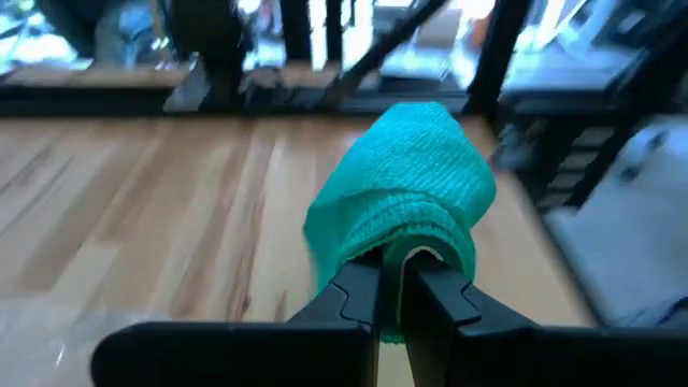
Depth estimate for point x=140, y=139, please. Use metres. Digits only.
0.461
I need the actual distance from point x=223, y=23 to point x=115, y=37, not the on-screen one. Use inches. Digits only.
74.3
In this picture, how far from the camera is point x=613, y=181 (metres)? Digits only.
1.598
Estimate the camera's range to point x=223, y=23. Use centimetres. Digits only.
41.0
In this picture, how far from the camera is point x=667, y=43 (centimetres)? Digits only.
44.5
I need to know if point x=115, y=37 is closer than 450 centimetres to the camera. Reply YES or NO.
YES
